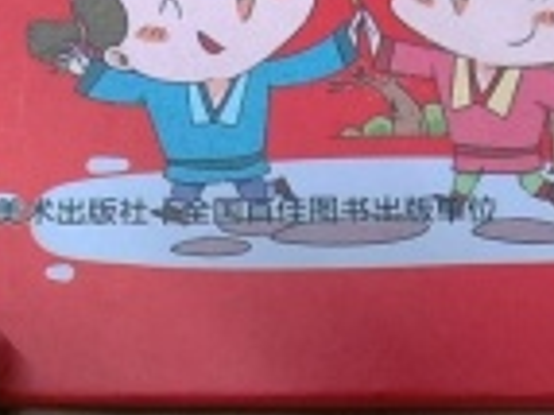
**How far into the scene is the point at column 331, row 32, counting from the camera? [cm] Spell it out.**
Ten centimetres.

**How far into the scene is the point at column 207, row 238, counting from the camera? [cm] Spell it out.**
Nine centimetres.

**How far into the scene is the point at column 354, row 133, counting from the camera? [cm] Spell it out.**
Ten centimetres.

**How far into the scene is the point at column 292, row 184, counting from the camera? [cm] Spell it out.**
Ten centimetres.

